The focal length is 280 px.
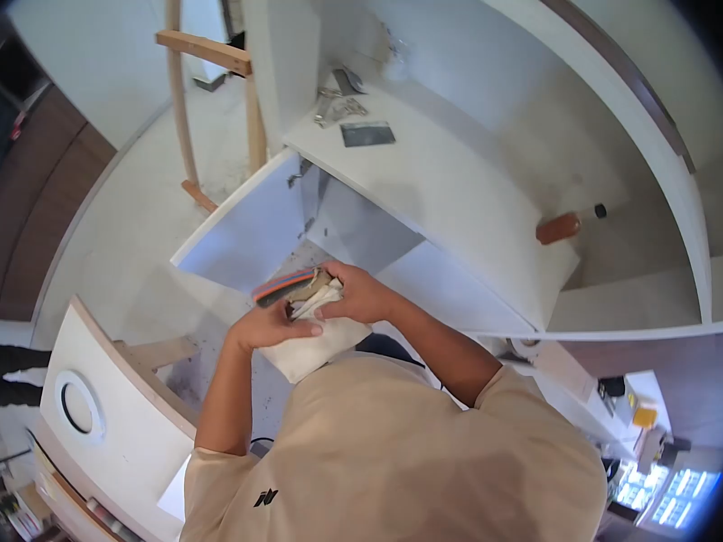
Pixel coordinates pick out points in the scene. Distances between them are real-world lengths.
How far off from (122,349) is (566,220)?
4.355ft

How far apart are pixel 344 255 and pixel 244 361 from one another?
0.951 metres

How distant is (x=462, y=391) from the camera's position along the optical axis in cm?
37.8

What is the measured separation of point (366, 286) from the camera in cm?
39.7

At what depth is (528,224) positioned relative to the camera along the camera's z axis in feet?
1.969

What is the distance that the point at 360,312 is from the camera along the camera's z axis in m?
0.386

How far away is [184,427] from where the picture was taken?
470 mm

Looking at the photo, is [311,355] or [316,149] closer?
[311,355]

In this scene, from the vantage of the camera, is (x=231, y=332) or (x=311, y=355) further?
(x=311, y=355)

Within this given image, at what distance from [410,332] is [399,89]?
1.912 feet

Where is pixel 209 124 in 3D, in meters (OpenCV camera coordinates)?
(-0.959, -0.954, 1.414)

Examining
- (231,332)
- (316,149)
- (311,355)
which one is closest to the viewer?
(231,332)

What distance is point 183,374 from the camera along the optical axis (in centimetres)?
116.3

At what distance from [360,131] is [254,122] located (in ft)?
0.886

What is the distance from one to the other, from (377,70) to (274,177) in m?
0.413

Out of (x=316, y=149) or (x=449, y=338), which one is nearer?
(x=449, y=338)

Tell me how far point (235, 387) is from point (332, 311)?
18.5 cm

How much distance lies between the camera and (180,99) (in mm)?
666

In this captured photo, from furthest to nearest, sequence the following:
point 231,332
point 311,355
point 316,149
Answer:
point 316,149 → point 311,355 → point 231,332

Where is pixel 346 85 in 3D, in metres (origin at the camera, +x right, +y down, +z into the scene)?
(-0.030, -0.456, 0.575)

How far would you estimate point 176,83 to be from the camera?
0.619 meters

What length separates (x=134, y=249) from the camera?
44.76 inches

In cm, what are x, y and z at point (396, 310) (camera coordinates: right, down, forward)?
(4.9, 5.5, 38.7)
